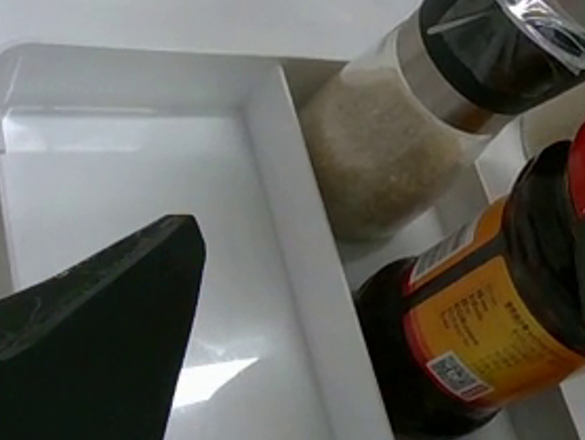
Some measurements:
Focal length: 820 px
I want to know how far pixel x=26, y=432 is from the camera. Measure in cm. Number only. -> 9.1
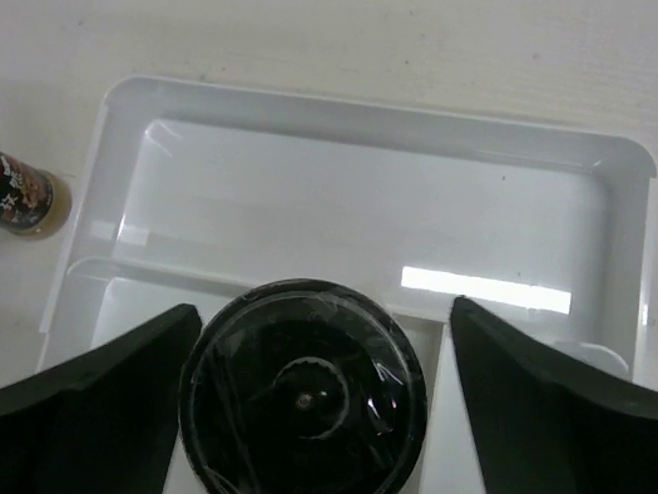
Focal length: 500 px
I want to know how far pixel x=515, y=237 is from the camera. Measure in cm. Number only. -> 25.5
